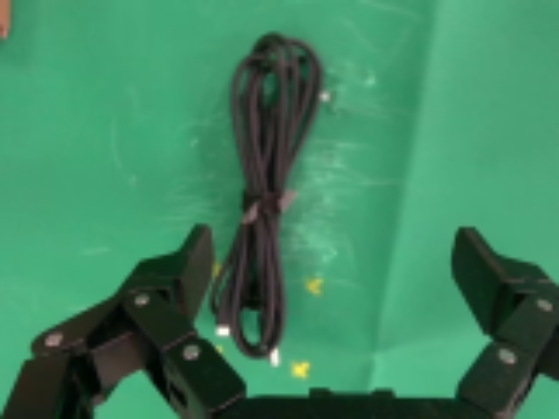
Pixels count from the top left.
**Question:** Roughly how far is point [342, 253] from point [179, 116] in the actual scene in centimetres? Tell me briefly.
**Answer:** Around 13.9 cm.

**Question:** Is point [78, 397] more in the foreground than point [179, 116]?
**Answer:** Yep

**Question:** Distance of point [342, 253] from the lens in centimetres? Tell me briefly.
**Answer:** Maybe 25.0 cm.

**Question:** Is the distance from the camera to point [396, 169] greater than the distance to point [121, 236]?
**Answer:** Nope

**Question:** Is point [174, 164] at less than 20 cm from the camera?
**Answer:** Nope

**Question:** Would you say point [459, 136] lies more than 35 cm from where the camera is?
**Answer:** Nope

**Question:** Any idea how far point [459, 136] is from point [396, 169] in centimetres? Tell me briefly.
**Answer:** Looks like 4.3 cm.

